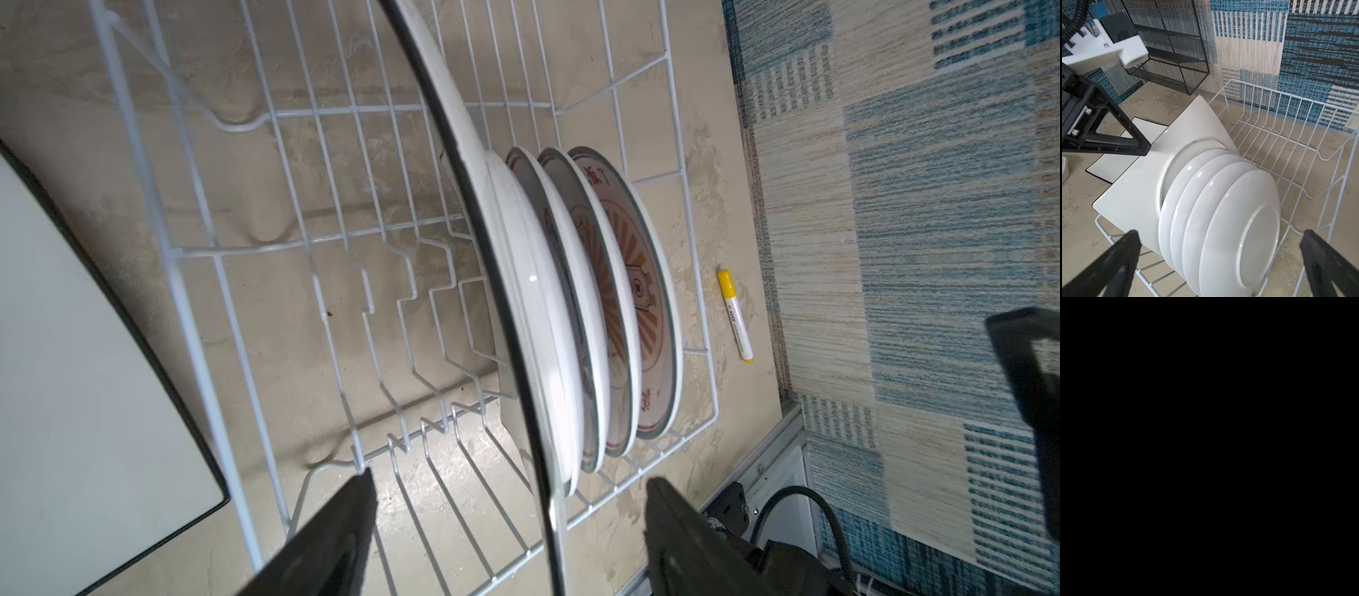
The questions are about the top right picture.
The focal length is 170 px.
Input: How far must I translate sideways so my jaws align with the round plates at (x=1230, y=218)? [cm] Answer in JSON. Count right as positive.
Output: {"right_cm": 1.4}
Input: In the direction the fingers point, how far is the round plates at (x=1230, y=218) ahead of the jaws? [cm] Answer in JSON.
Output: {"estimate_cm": 8.6}
